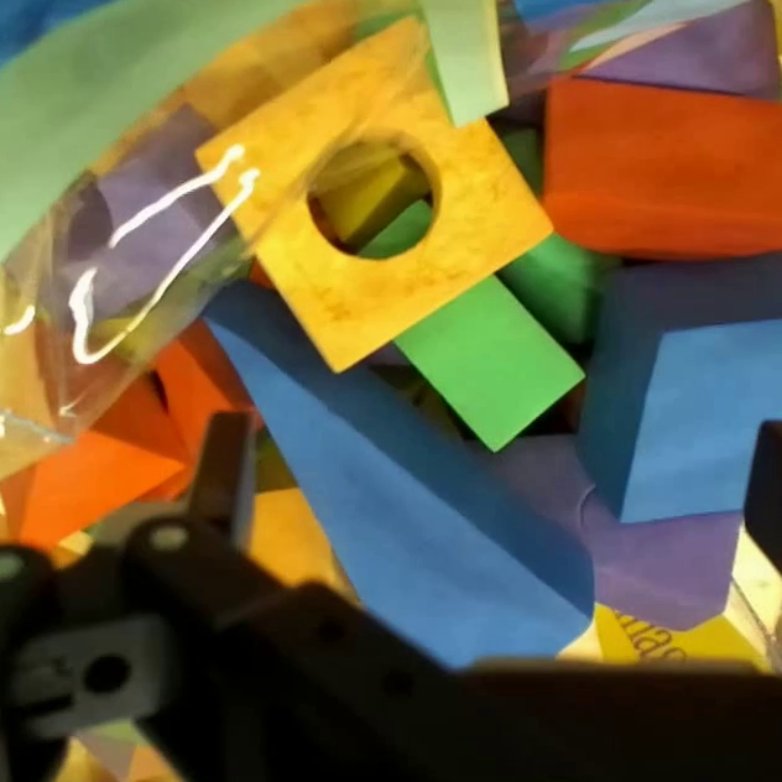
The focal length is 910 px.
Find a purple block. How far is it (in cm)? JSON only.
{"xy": [665, 558], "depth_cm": 30.3}
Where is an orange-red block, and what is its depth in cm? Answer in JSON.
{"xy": [687, 172], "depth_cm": 25.6}
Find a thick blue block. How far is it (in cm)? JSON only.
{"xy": [467, 568], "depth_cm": 28.1}
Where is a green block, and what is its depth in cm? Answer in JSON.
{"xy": [483, 352], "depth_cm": 27.1}
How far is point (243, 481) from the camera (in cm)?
13.2
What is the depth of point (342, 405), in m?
0.269
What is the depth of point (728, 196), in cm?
25.6
